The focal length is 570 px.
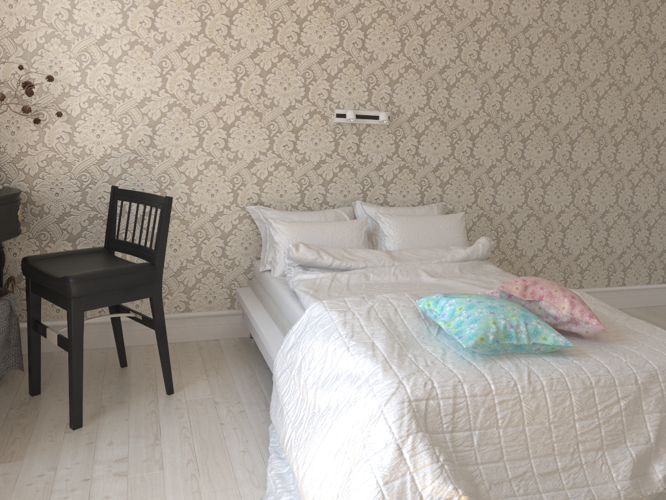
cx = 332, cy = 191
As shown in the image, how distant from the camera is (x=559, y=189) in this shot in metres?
3.74

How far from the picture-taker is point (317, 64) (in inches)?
123

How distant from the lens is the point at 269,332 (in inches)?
97.2

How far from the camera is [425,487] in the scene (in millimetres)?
1316

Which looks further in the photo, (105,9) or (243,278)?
(243,278)

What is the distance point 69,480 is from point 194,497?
419 mm

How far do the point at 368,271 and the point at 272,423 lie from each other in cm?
80

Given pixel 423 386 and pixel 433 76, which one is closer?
pixel 423 386

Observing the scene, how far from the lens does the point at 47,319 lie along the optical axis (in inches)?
111

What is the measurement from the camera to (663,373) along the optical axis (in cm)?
172

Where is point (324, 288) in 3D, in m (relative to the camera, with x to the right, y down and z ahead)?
(-0.04, 0.41, 2.45)

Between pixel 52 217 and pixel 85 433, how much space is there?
3.63 ft

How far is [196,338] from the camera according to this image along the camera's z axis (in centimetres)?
307

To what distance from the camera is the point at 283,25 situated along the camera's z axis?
303 centimetres

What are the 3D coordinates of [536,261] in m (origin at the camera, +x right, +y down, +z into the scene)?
(1.33, 0.45, 3.75)

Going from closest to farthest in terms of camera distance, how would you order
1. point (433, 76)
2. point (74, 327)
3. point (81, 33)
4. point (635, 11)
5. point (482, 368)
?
1. point (482, 368)
2. point (74, 327)
3. point (81, 33)
4. point (433, 76)
5. point (635, 11)

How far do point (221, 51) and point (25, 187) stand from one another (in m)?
1.16

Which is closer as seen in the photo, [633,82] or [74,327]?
[74,327]

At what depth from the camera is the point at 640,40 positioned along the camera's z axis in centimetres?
381

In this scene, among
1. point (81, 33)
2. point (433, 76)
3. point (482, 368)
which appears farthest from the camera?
point (433, 76)

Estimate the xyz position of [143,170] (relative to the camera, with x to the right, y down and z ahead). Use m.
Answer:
(-0.96, -0.11, 2.89)

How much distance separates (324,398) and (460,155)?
2105mm

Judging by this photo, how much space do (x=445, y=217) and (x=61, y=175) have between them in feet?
6.51
